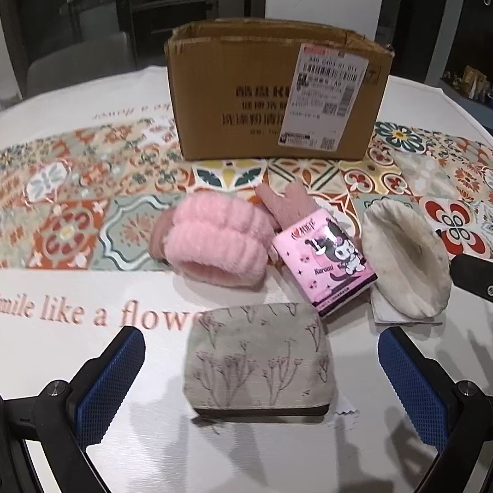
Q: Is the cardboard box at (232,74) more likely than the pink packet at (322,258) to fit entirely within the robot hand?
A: no
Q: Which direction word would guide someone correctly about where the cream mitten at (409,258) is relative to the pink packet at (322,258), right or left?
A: right
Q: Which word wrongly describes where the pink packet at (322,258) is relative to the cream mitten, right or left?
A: right
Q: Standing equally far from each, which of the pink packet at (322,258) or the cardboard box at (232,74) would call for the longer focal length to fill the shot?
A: the pink packet
